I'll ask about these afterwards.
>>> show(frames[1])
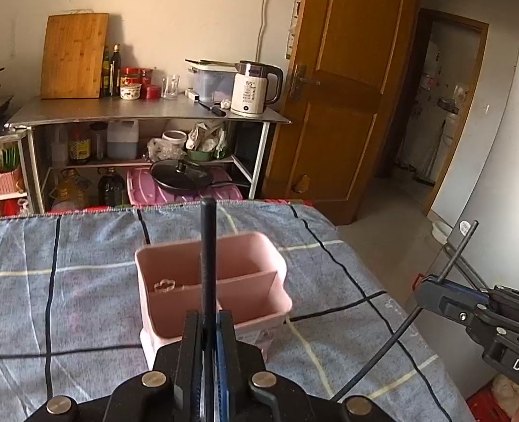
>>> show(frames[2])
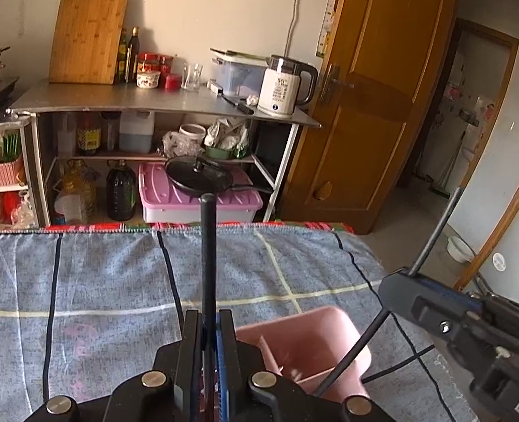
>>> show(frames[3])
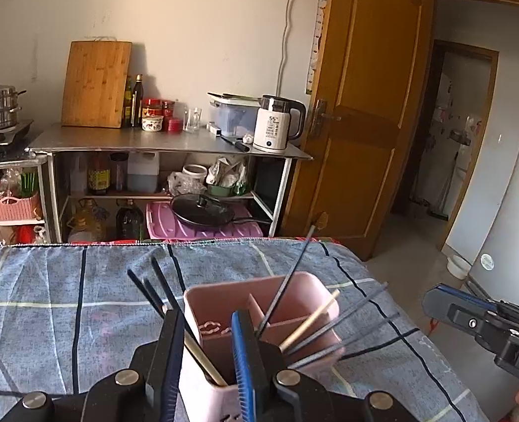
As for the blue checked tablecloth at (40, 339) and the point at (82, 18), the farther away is the point at (82, 18).
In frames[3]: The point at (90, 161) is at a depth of 1.31 metres.
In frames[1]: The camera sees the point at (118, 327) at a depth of 0.34 metres.
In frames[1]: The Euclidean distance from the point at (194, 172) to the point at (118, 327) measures 1.15 metres.
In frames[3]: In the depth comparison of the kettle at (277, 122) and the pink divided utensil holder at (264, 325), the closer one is the pink divided utensil holder.
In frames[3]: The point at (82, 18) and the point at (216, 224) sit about 1.24 metres from each other.
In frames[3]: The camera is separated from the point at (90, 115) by 1.26 metres.
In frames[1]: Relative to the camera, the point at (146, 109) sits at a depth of 1.17 metres.
